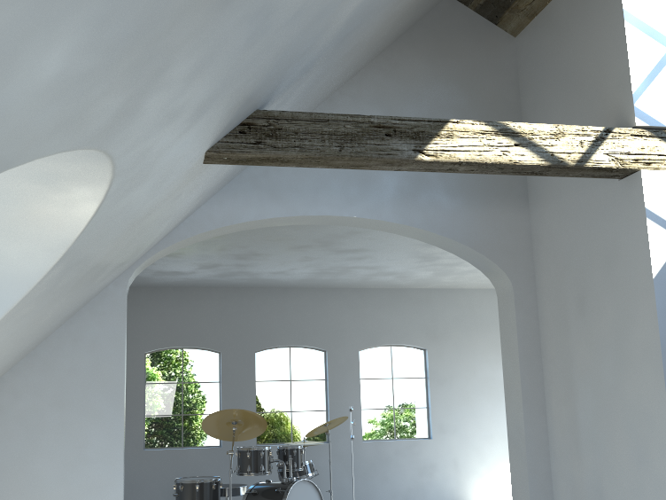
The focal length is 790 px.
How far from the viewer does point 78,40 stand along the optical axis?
179 centimetres

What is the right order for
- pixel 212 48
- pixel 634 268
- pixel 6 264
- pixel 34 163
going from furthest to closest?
1. pixel 634 268
2. pixel 6 264
3. pixel 34 163
4. pixel 212 48

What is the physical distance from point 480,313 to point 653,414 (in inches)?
264

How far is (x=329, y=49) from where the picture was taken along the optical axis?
4.05 meters

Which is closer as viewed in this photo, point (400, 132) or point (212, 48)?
point (212, 48)

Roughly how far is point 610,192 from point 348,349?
6.15 metres

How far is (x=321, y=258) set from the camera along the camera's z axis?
8.40 m

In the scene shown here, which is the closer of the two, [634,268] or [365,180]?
[634,268]

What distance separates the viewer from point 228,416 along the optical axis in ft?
23.9

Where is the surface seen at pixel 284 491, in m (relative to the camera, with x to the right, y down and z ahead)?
(-0.46, 2.31, 7.48)

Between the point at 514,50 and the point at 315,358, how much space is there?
5.60 m

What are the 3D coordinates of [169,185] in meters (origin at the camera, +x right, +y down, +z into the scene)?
(-0.79, -0.31, 3.79)

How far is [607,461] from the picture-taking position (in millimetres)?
4571

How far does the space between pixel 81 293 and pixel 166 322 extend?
222 inches

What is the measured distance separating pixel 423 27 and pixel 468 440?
6.45 m

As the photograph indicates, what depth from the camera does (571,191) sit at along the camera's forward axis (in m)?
5.01

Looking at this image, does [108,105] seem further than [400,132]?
No

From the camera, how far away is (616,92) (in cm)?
455

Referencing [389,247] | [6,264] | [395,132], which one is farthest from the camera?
[389,247]

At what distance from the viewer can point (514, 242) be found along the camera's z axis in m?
5.47

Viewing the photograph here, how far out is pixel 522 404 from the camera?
525 centimetres

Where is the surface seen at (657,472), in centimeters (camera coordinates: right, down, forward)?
(170, 116, 413)

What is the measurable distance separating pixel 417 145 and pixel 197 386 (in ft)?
21.8
